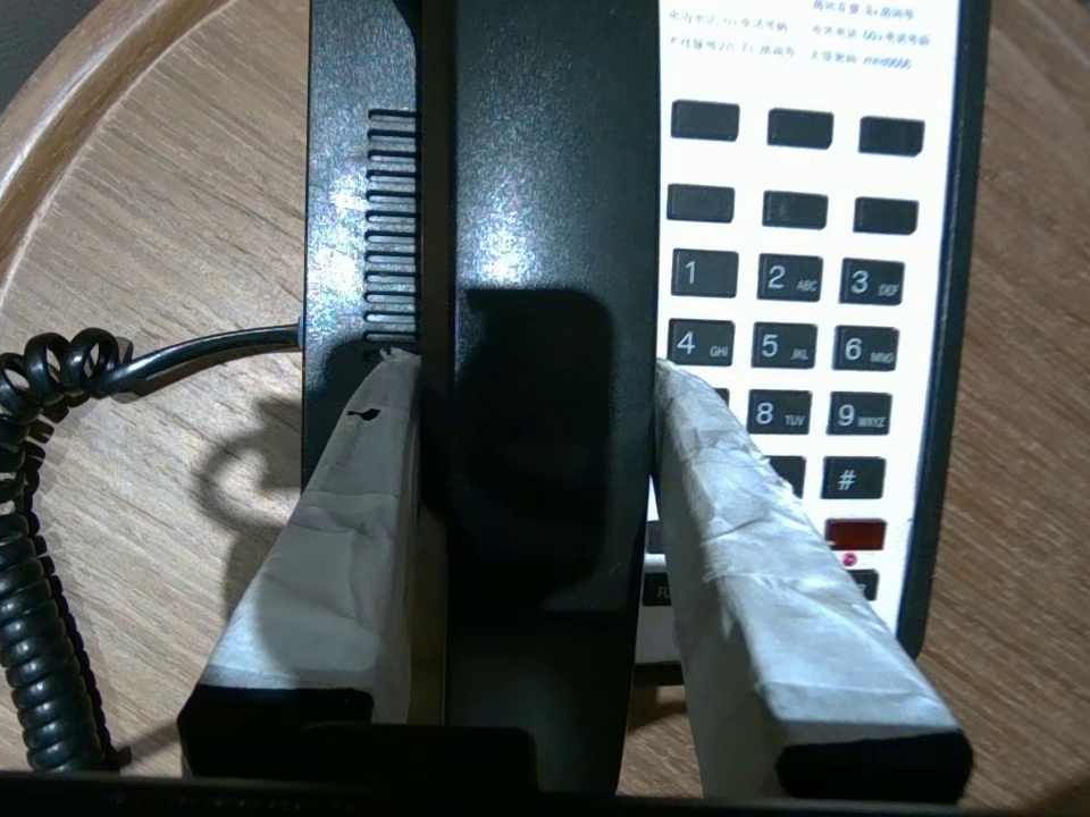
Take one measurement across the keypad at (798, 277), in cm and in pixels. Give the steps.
True span ~ 1.4 cm
Edge pixels: (759, 276), (821, 279)
Span in the image = sqrt((821 - 759)**2 + (279 - 276)**2) = 62 px
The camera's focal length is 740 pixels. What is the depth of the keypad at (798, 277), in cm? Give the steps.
Depth = focal length * true span / span in the image = 740 * 1.4 / 62 = 16.7 cm
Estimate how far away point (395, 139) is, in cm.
12.3
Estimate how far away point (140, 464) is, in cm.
19.2
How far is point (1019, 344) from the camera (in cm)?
23.1
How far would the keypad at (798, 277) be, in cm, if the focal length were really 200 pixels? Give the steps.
Depth = focal length * true span / span in the image = 200 * 1.4 / 62 = 4.5 cm
